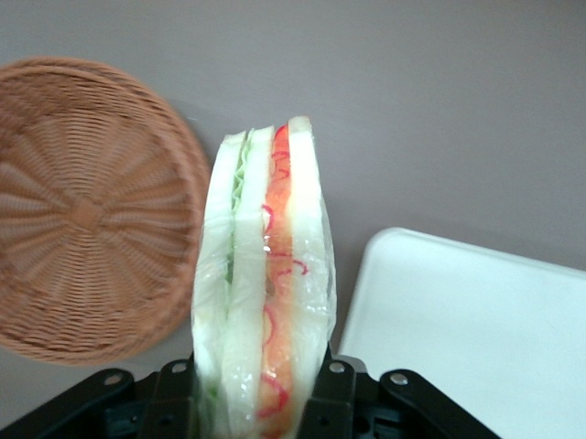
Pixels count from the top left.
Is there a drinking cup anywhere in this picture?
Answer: No, there isn't one.
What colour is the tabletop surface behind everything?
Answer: Grey
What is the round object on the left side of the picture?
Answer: It is a woven wicker basket.
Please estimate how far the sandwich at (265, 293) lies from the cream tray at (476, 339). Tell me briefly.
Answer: 36.2cm
